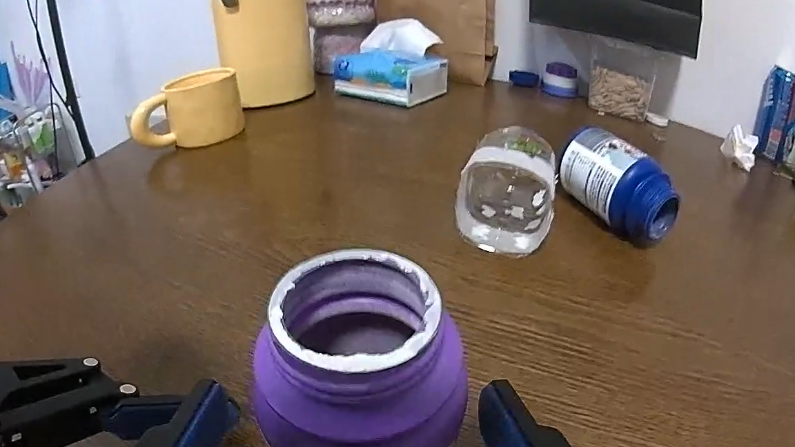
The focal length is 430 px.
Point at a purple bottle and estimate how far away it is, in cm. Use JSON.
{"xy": [392, 395], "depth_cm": 9.0}
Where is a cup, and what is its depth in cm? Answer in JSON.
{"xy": [204, 100], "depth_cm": 42.8}
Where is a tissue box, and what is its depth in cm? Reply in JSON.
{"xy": [377, 74], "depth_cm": 51.6}
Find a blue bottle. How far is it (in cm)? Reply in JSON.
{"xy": [614, 177], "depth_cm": 25.3}
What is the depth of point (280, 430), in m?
0.099
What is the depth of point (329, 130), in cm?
46.7
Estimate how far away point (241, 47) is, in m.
0.504
